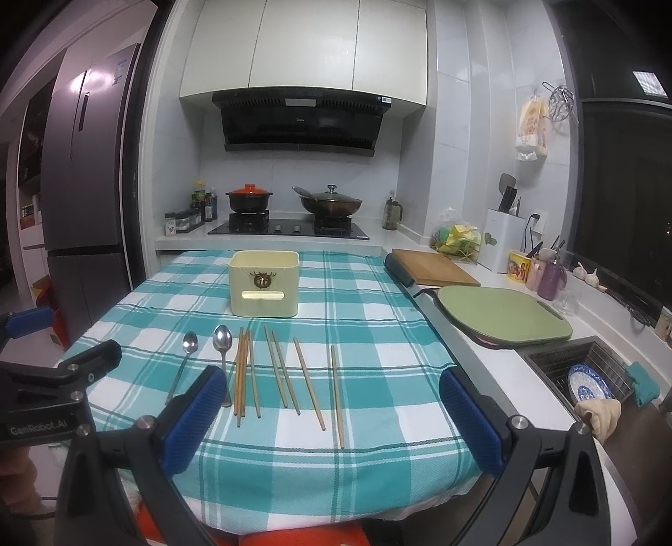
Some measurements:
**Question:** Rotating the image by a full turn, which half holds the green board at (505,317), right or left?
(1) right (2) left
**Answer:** (1)

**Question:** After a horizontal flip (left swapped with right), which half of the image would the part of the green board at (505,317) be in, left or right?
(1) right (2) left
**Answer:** (2)

